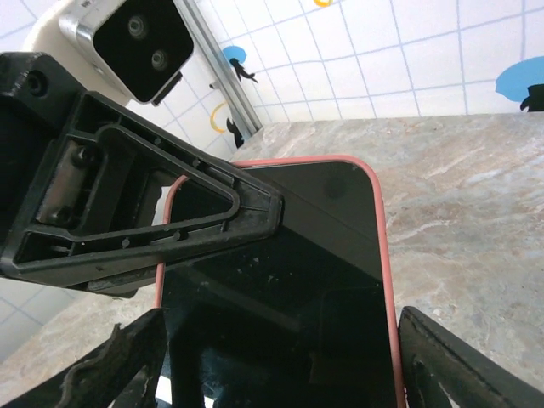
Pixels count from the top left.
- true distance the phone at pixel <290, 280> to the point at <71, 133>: 8.4 centimetres.
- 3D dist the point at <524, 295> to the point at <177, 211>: 26.9 centimetres.
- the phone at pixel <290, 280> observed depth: 9.2 centimetres.
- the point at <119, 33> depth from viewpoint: 12.9 centimetres.
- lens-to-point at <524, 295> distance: 24.8 centimetres.
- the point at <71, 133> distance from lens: 10.6 centimetres.
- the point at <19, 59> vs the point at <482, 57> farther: The point at <482, 57>.
